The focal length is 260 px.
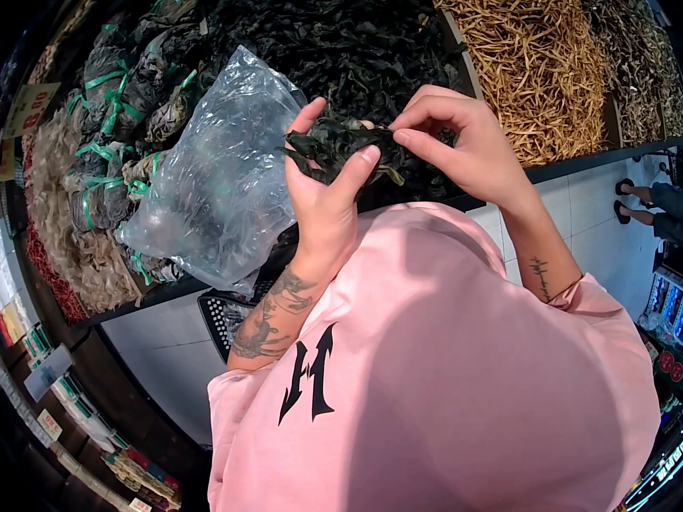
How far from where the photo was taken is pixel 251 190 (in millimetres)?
306

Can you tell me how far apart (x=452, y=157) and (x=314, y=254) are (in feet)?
0.476

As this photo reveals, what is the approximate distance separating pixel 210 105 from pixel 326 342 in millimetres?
281

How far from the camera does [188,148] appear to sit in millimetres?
260

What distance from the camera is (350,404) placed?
16.0 cm

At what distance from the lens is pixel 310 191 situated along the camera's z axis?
0.218 metres

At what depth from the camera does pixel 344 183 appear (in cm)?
19.9

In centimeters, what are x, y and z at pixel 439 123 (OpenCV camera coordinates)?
(9.6, -13.2, 22.3)

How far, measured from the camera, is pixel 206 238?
390mm

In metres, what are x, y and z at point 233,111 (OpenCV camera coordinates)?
(-0.124, -0.161, 0.245)

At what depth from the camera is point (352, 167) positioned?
19.5cm

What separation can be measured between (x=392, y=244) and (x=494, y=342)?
155mm

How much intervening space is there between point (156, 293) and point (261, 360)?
0.402 m

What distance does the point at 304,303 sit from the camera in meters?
0.281

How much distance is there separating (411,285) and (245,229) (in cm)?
22.4

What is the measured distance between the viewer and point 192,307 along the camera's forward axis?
1664 mm

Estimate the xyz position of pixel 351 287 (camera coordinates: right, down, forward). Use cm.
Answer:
(1.0, 3.2, 26.6)

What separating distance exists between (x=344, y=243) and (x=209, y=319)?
100.7cm
